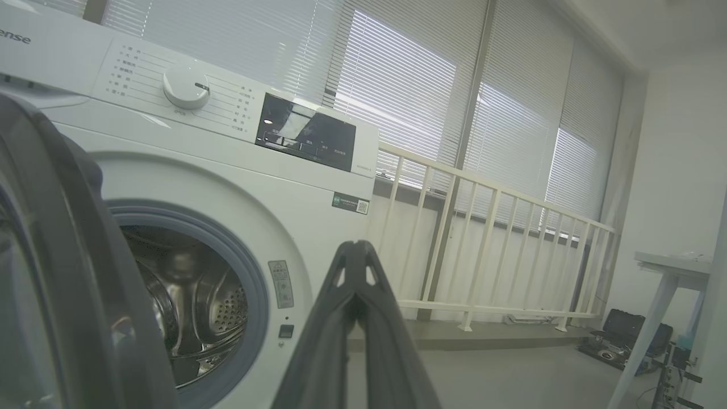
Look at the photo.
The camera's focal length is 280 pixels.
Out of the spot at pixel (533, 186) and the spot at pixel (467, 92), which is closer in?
the spot at pixel (467, 92)
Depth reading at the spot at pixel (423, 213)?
1.68 m
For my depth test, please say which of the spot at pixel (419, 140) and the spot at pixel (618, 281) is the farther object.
the spot at pixel (618, 281)
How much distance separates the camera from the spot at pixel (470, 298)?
1.80 m
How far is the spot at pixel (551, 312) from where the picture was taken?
2.07 m
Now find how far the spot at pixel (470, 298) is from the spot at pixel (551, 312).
0.79 m
